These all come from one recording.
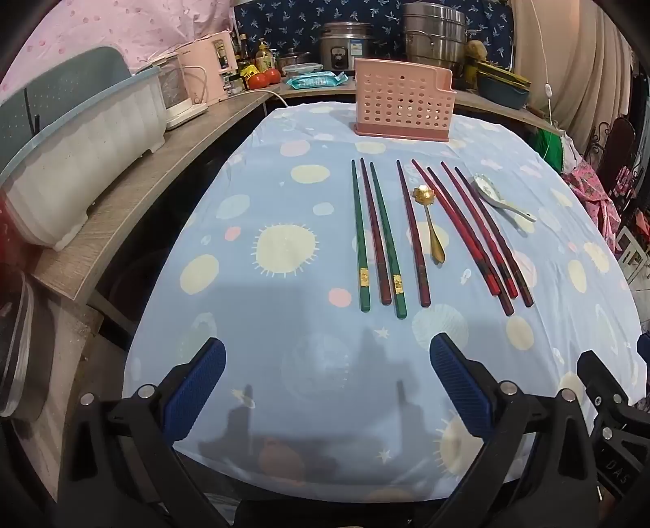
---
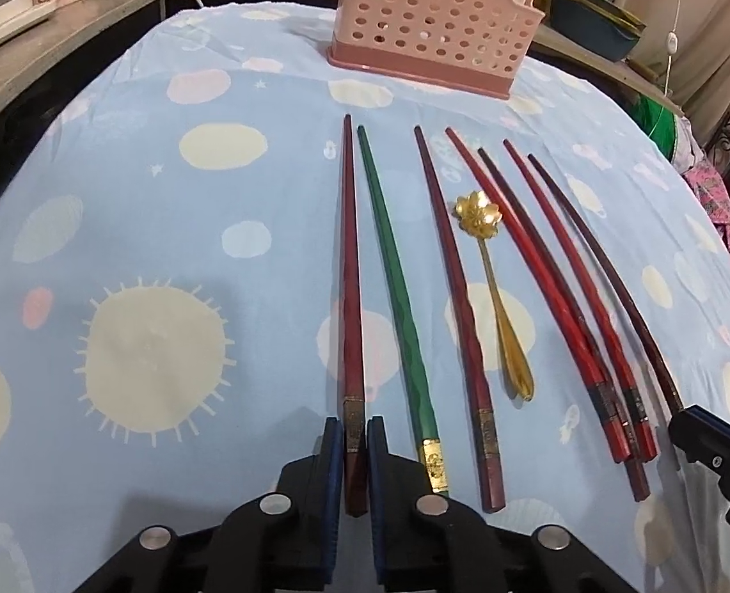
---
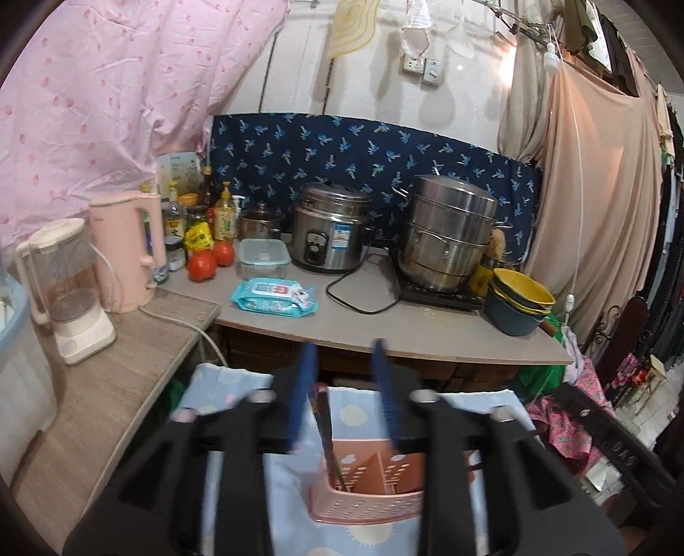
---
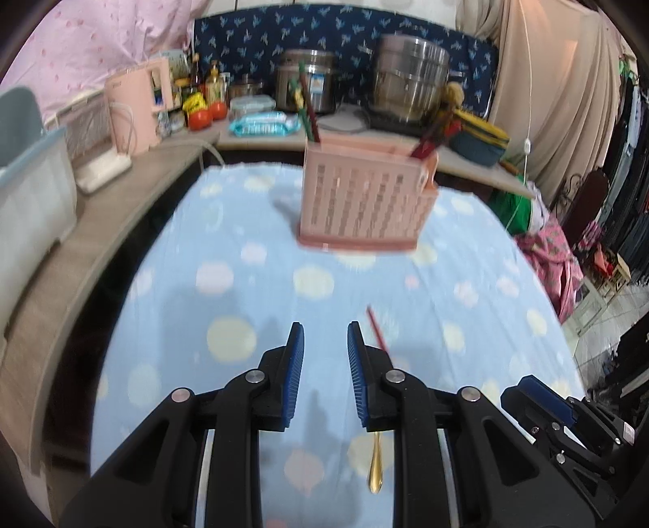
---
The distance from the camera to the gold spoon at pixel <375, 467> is 17 centimeters.
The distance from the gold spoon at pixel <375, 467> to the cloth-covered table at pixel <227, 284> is 26 centimeters.
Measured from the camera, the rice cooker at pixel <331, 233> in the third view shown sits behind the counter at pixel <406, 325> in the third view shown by 11 centimeters.
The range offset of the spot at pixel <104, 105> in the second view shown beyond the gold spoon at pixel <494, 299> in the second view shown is 4 centimeters.
